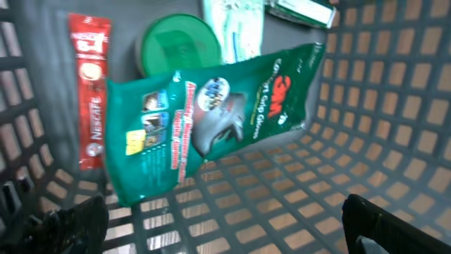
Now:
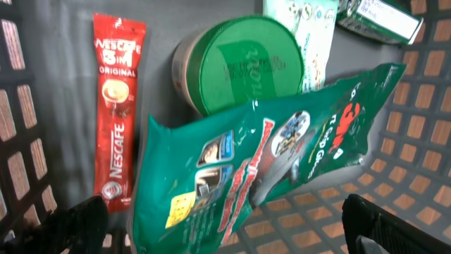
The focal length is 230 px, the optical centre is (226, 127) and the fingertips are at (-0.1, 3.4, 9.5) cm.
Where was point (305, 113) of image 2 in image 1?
[222, 79]
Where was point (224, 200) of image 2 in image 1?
[170, 142]
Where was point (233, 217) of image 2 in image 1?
[182, 158]
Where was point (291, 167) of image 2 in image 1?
[232, 126]
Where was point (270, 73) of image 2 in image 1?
[196, 53]
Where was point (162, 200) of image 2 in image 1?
[120, 133]
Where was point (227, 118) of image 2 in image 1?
[159, 79]
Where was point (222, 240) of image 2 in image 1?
[178, 179]
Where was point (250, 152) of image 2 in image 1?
[181, 105]
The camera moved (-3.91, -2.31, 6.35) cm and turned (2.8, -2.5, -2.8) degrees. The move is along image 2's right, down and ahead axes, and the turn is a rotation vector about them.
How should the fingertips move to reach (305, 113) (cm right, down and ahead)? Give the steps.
In image 1: (222, 79)
Lens distortion: small
With the camera's turn undone = (222, 79) rotated by (-2.8, 2.5, 2.8) degrees = (234, 91)
Disparity in x = 234 - 305 = -71 px
Pixels from centre = 234 - 226 = 8 px
Depth = (focal length * move right - pixels from centre * move ahead) / disparity = (230 * (-3.91) - 8 * 6.35) / (-71) = (-899.3 - 50.8) / (-71) = -950.1 / (-71) = 13.4 cm
Right of the camera = (x - centre x) * depth / focal length = (305 - 226) * 13.4 / 230 = 4.6 cm
Down from the camera = (y - centre y) * depth / focal length = (113 - 127) * 13.4 / 230 = -0.8 cm
From the fingertips = (right, down, depth) - fingertips = (4.6, -0.8, 13.4) - (-0.1, 3.4, 9.5) = (4.7, -4.2, 3.9) cm
If I closed now, would that point be between the fingertips? no
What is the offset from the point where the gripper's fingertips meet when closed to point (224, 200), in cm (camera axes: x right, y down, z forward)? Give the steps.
In image 1: (170, 142)
Lens distortion: small
With the camera's turn undone = (170, 142) rotated by (-2.8, 2.5, 2.8) degrees = (179, 151)
Disparity in y = 151 - 200 = -49 px
Pixels from centre = 151 - 127 = 24 px
Depth = (focal length * move down - pixels from centre * move ahead) / disparity = (230 * (-2.31) - 24 * 6.35) / (-49) = (-531.3 - 152.4) / (-49) = -683.7 / (-49) = 14.0 cm
Right of the camera = (x - centre x) * depth / focal length = (224 - 226) * 14.0 / 230 = -0.1 cm
Down from the camera = (y - centre y) * depth / focal length = (200 - 127) * 14.0 / 230 = 4.4 cm
From the fingertips = (right, down, depth) - fingertips = (-0.1, 4.4, 14.0) - (-0.1, 3.4, 9.5) = (0.0, 1.0, 4.5) cm
If I closed now, would that point be between the fingertips? no
